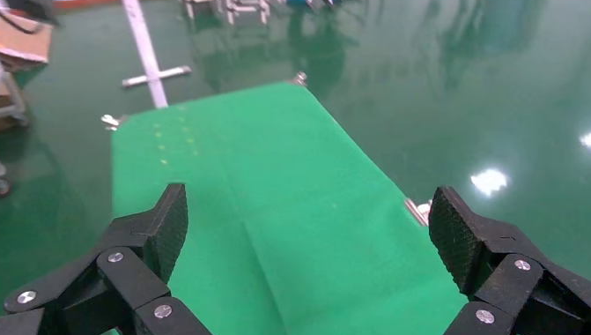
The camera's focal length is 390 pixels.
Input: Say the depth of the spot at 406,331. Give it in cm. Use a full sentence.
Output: The camera's distance to the spot at 406,331 comes out to 56.7 centimetres.
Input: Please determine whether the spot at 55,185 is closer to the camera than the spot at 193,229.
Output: no
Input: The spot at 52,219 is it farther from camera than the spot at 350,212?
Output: yes
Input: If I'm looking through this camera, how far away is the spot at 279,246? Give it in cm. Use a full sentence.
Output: The distance from the camera to the spot at 279,246 is 71.3 centimetres.
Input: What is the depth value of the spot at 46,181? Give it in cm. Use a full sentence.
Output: The spot at 46,181 appears at a camera distance of 185.8 centimetres.
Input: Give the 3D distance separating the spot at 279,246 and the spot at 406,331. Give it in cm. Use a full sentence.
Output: The spot at 279,246 and the spot at 406,331 sit about 26.2 centimetres from each other.
